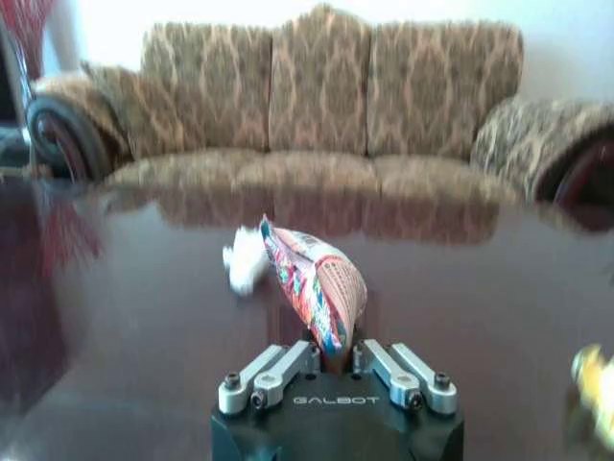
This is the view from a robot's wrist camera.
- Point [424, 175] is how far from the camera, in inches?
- approx. 47.4 inches
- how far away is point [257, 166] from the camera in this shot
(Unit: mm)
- approx. 1289 millimeters
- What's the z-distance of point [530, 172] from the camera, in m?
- approx. 1.110 meters
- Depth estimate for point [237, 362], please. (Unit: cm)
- approx. 29.6 centimeters
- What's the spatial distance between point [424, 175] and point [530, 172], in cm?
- approx. 36.0 centimeters
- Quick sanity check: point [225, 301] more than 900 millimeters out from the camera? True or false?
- false
